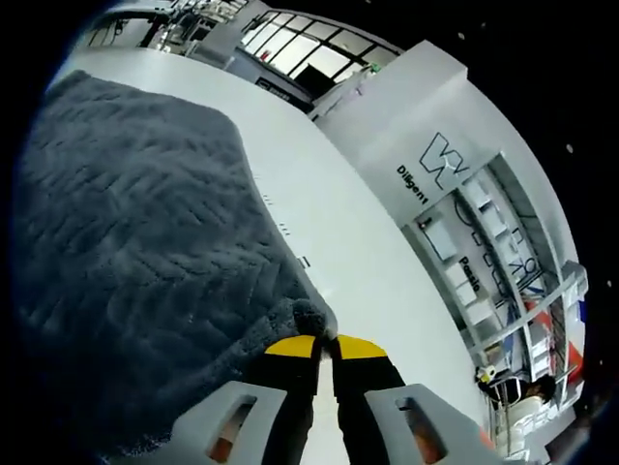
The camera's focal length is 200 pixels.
Estimate how far from the lens the point at x=434, y=348 is.
(1) 68.7 centimetres
(2) 142.7 centimetres
(3) 33.1 centimetres
3
Can you tell if the point at x=299, y=135 is closer to the camera than the point at x=347, y=308?
(1) No
(2) Yes
1
What distance separates the point at x=299, y=135 from the point at x=390, y=83?
(1) 347.3 centimetres
(2) 228.4 centimetres
2
What's the camera depth reading for the point at x=299, y=88?
(1) 310.0 centimetres
(2) 64.6 centimetres
(3) 183.8 centimetres
(4) 109.0 centimetres
3
distance the point at x=232, y=135 and the point at x=346, y=133
(1) 72.7 centimetres
(2) 238.6 centimetres
(3) 432.4 centimetres
(4) 131.7 centimetres
2
whats closer to the camera the point at x=232, y=135 or the point at x=390, y=83
(1) the point at x=390, y=83
(2) the point at x=232, y=135
2
I want to know how far the point at x=346, y=133 is from the camera.
(1) 425.5 centimetres
(2) 223.1 centimetres
(3) 61.4 centimetres
(4) 117.0 centimetres
2
